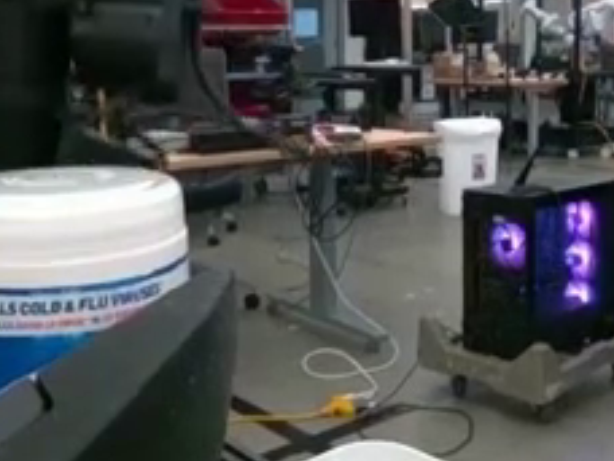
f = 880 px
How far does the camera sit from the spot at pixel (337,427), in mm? Depth: 2339mm.
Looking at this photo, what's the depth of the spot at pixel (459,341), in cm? 237.6cm from the camera.
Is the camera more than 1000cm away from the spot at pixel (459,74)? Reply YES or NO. NO
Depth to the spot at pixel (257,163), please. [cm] Around 259.0cm.
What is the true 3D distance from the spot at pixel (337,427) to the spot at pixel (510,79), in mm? About 2884mm apart.
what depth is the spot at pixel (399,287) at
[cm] Somewhere near 344.6cm.
